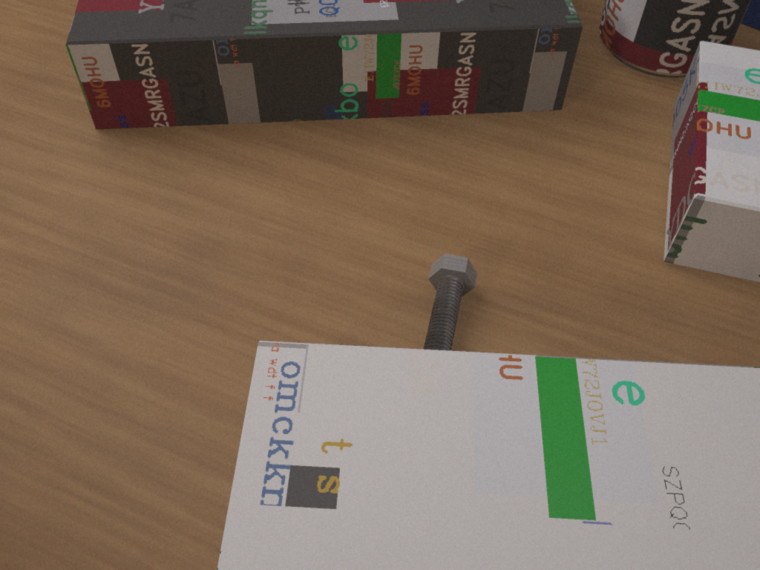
the spot at 635,560 observed depth - 16 cm
depth of the bolt located at 447,298 - 22 cm
the spot at 669,234 to the bolt located at 447,298 straight line - 8 cm
measured distance the spot at 635,560 to the spot at 684,98 - 18 cm
distance from camera to the spot at 703,29 - 29 cm
the spot at 559,270 z distance from camera - 24 cm
lens-to-spot at 563,326 distance - 23 cm
